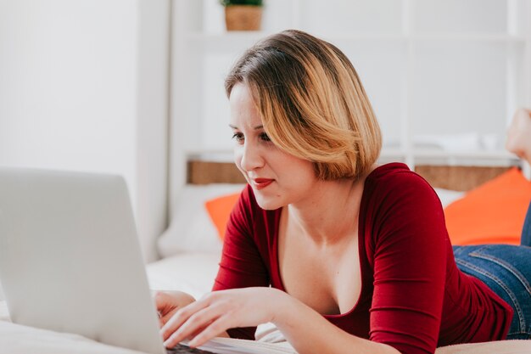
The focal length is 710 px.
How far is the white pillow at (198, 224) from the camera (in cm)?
265.2
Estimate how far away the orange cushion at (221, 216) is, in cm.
258.8
